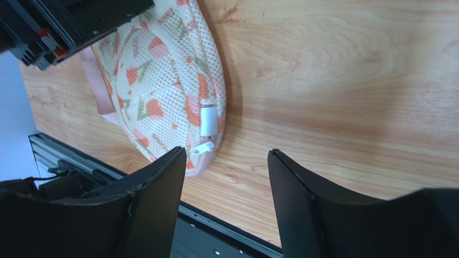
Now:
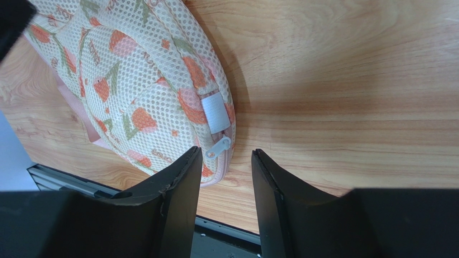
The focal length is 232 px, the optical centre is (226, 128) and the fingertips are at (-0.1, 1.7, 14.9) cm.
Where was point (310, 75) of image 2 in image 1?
[319, 98]
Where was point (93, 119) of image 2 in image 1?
[116, 96]
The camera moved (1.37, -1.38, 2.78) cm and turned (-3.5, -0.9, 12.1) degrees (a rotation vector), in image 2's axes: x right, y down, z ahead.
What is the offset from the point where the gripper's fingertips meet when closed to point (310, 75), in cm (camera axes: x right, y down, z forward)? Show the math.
Same point in image 1: (319, 98)
Lens distortion: small
Without the rotation = (319, 98) rotated by (3.5, 0.9, -12.1) degrees = (314, 64)
Disparity in y = 64 - 75 = -11 px
Pixels from centre = 64 - 128 = -64 px
Depth = (focal length * move down - pixels from centre * move ahead) / disparity = (232 * (-1.38) - (-64) * 2.78) / (-11) = (-320.16 - (-177.92)) / (-11) = -142.24 / (-11) = 12.9 cm
Right of the camera = (x - centre x) * depth / focal length = (310 - 226) * 12.9 / 232 = 4.7 cm
Down from the camera = (y - centre y) * depth / focal length = (75 - 128) * 12.9 / 232 = -2.9 cm
From the fingertips = (right, down, depth) - fingertips = (4.7, -2.9, 12.9) - (-0.1, 1.7, 14.9) = (4.8, -4.6, -2.0) cm
Between the fingers? no
